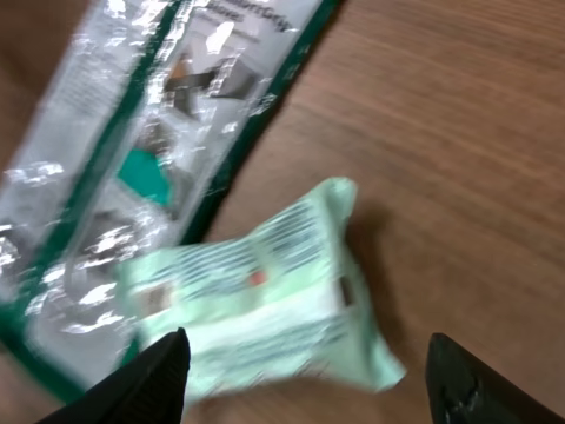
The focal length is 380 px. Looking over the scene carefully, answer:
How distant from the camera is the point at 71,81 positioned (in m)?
0.229

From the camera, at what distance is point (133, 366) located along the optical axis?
0.244 ft

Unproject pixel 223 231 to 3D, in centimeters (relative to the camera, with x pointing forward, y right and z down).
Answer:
(19.5, -2.9, 1.0)

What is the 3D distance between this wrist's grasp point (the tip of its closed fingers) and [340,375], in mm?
49

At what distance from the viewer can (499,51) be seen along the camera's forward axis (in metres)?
0.151

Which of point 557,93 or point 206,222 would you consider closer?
point 557,93

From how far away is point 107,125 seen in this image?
214mm

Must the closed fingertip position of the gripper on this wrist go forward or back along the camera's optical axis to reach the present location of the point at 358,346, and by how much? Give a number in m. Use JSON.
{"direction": "forward", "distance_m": 0.036}

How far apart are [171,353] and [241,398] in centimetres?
11.4

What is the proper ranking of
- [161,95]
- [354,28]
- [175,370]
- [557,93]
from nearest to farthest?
[175,370], [557,93], [354,28], [161,95]

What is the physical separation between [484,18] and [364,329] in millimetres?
137

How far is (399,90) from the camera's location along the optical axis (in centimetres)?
16.6

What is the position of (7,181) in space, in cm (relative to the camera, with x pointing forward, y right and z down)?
(24.9, -17.2, -1.9)

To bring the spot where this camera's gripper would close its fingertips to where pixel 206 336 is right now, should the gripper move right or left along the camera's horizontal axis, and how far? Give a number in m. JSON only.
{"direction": "left", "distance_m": 0.036}

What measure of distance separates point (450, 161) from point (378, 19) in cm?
7.5

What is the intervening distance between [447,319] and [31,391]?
24.4 cm

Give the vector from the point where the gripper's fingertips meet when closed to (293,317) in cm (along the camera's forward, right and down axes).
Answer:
(4.2, -0.2, 0.3)

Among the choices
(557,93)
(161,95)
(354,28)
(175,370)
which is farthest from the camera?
(161,95)

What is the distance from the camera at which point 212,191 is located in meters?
0.193

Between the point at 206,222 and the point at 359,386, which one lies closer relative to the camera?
the point at 359,386

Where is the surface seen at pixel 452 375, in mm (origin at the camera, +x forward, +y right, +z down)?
(76, 35, 33)

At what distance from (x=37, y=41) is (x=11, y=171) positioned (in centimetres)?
8.8

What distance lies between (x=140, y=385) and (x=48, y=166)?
20.4 cm

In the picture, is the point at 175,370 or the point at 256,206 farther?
the point at 256,206

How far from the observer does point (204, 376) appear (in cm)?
15.8

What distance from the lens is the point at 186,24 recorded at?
196 millimetres

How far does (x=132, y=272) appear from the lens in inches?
7.31
